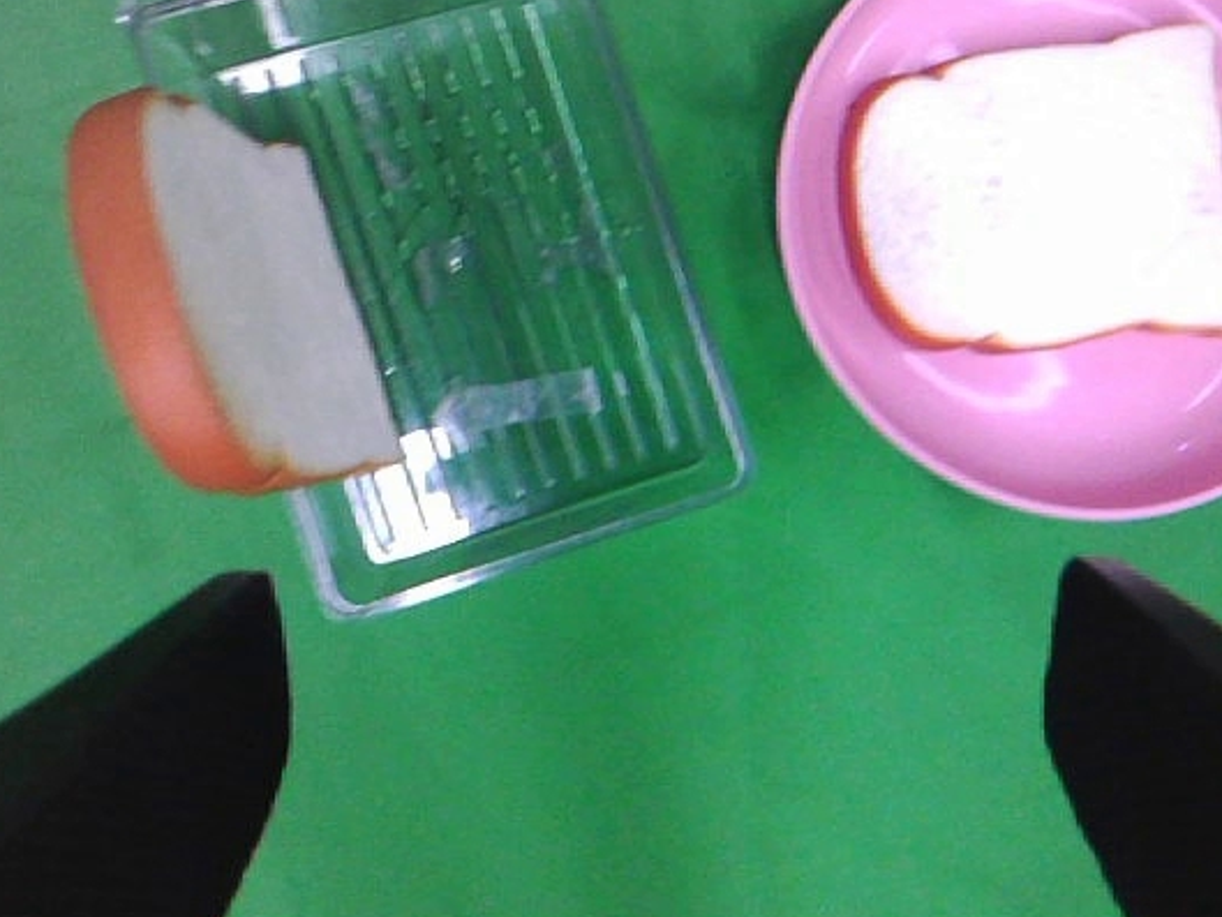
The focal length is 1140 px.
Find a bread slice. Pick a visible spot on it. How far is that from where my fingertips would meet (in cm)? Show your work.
Where the fingertips would meet: pixel (664, 646), depth ≈ 12.1 cm
Bread slice: pixel (1036, 202), depth ≈ 38.4 cm
Ahead = object depth - fingertip depth = 38.4 - 12.1 = 26.3 cm
Right of the fingertips ≈ 12.4 cm
Down from the fingertips ≈ -8.0 cm
Total distance = sqrt(ahead^2 + right^2 + down^2) = sqrt(26.3^2 + 12.4^2 + (-8.0)^2) = 30.2 cm
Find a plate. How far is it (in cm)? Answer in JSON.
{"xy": [1123, 426], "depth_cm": 40.4}
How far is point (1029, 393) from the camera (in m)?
0.40
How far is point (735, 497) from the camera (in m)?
0.39
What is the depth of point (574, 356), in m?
0.39
